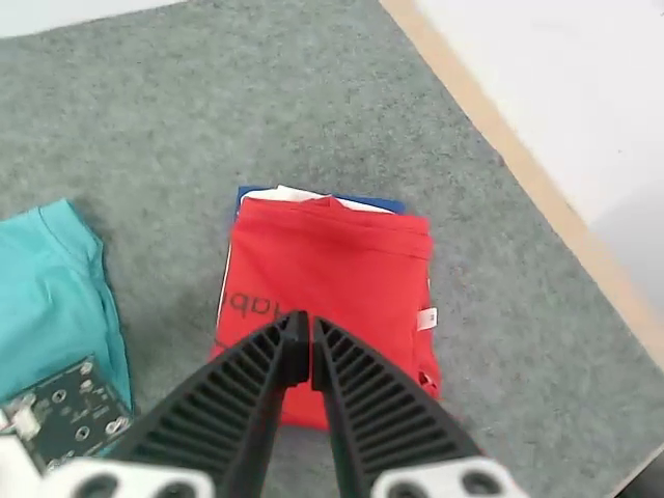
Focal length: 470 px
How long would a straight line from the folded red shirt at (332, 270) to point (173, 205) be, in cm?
Straight line: 15.1 centimeters.
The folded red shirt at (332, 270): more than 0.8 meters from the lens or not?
nope
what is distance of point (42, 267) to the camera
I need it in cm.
34.5 centimeters.
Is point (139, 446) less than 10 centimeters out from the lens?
yep
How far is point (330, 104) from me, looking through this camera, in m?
The depth is 0.476 meters.
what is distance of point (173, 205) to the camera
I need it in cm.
I'd estimate 39.3 centimeters.
